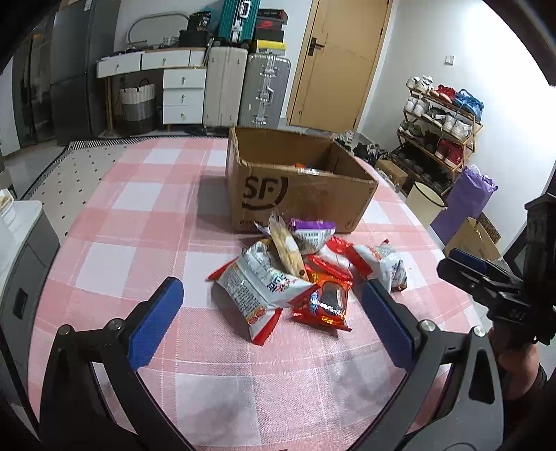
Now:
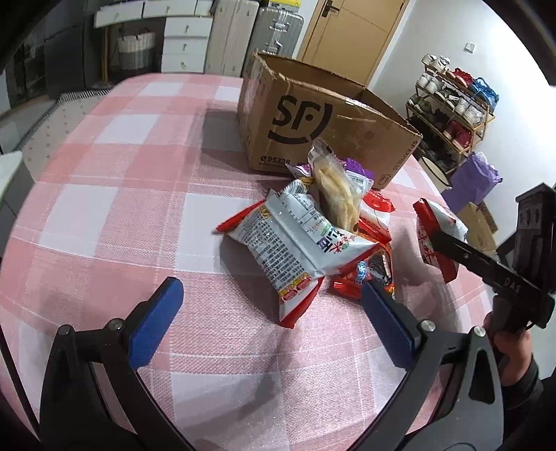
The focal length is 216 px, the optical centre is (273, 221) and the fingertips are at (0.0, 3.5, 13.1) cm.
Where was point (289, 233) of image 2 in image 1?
[249, 280]
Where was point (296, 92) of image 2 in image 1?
[257, 172]
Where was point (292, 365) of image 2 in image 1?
[262, 373]
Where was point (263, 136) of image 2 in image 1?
[239, 206]
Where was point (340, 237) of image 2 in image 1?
[283, 281]
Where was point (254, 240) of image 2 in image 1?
[229, 285]
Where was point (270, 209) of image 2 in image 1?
[238, 264]
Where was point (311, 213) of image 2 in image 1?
[263, 266]
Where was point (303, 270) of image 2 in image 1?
[259, 303]
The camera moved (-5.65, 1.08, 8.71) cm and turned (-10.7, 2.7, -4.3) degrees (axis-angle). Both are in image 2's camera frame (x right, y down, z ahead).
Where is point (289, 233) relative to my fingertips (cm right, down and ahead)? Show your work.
In image 1: (249, 280)
Lens distortion: small
Corrected for the turn = (249, 280) rotated by (10.7, -2.7, 4.3) degrees = (237, 236)
Disparity in x = 237 - 289 = -52 px
Pixels from centre = 237 - 273 = -36 px
Depth = (focal length * move right - pixels from centre * move ahead) / disparity = (216 * (-5.65) - (-36) * 8.71) / (-52) = (-1220.4 - (-313.56)) / (-52) = -906.84 / (-52) = 17.4 cm
Right of the camera = (x - centre x) * depth / focal length = (289 - 273) * 17.4 / 216 = 1.3 cm
Down from the camera = (y - centre y) * depth / focal length = (233 - 221) * 17.4 / 216 = 1.0 cm
From the fingertips = (right, down, depth) - fingertips = (1.3, 1.0, 17.4) - (0.0, 3.5, 13.1) = (1.3, -2.5, 4.3) cm
Between the fingers? no
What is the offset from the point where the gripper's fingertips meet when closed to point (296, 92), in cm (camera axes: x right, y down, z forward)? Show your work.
In image 1: (257, 172)
Lens distortion: too large to triangulate
Depth: about 20.5 cm
Right of the camera: about 2.5 cm
Down from the camera: about -14.2 cm
From the fingertips = (right, down, depth) - fingertips = (2.5, -14.2, 20.5) - (0.0, 3.5, 13.1) = (2.5, -17.7, 7.4) cm
Between the fingers? no
